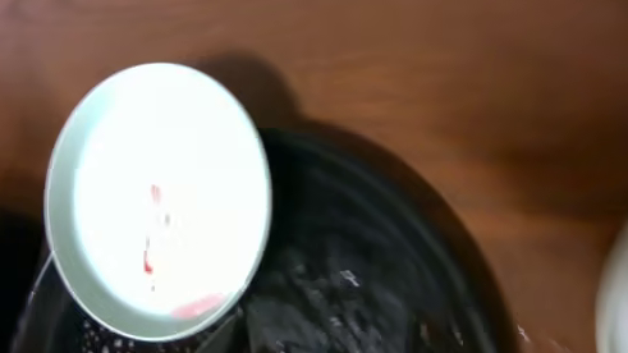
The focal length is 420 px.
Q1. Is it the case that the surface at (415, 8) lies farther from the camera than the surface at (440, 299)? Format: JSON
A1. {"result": true}

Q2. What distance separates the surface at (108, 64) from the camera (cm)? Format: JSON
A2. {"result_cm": 39.1}

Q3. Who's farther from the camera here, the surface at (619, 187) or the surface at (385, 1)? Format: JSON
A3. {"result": "surface at (385, 1)"}

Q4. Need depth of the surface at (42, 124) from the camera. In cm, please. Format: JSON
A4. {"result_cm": 41.2}

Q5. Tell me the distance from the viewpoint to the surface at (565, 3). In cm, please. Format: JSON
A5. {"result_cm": 23.7}

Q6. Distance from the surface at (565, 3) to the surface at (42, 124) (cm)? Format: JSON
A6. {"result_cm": 45.0}

